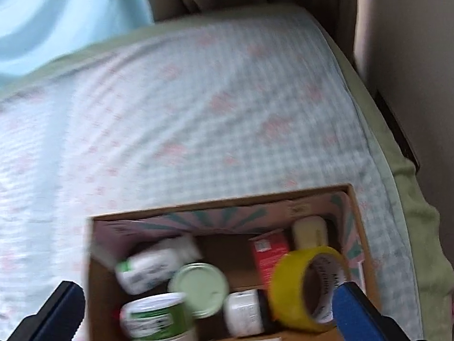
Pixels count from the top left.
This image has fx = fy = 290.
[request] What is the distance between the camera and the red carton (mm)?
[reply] 340 mm
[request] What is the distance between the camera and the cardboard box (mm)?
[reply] 353 mm
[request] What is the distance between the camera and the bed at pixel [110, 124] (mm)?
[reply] 534 mm
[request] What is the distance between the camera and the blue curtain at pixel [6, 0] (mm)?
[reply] 628 mm
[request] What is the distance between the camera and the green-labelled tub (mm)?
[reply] 277 mm
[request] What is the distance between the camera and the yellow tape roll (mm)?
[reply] 274 mm
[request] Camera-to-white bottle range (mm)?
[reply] 356 mm
